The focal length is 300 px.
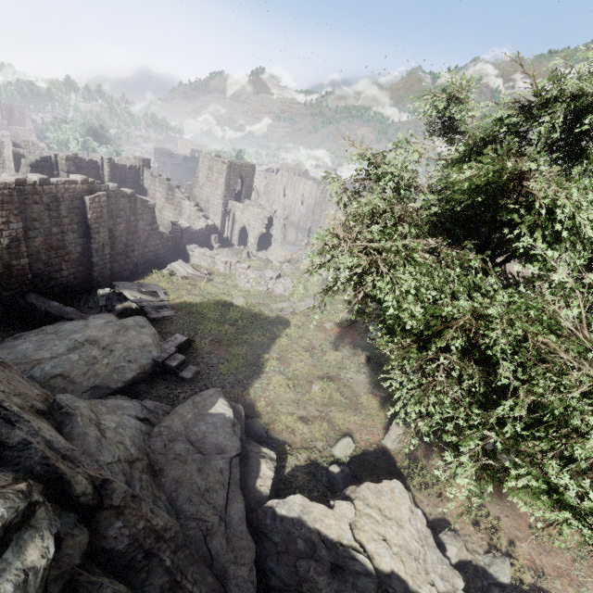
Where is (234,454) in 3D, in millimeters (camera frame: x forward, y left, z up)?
(9430, 1960, -5024)

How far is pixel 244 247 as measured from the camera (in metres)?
39.8

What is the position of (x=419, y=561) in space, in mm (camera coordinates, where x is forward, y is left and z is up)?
(7391, -3060, -6617)

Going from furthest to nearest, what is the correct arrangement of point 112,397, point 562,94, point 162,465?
point 112,397 > point 162,465 > point 562,94

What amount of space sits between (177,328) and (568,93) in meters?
18.7

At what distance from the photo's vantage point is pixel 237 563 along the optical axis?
664 cm

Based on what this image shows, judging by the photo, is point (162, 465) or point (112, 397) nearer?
point (162, 465)

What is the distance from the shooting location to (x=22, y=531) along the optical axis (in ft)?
12.3

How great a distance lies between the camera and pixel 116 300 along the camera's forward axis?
19094 mm

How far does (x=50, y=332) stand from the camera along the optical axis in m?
14.0

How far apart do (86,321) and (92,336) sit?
6.82 feet

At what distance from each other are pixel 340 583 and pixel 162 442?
6.19 m

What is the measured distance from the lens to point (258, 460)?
32.1ft

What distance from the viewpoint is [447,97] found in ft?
27.3

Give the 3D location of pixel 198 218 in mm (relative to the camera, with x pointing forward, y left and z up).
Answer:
(32906, 10849, 8689)

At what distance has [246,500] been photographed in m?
8.57

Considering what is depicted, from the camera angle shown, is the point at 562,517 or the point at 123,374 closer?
the point at 562,517

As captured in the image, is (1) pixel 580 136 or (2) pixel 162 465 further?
(2) pixel 162 465

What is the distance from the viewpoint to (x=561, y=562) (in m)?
9.37

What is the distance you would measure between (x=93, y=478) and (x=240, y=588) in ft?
12.6

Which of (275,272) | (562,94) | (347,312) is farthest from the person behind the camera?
(275,272)

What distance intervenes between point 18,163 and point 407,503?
50339 mm

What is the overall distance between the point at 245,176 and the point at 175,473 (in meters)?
36.4
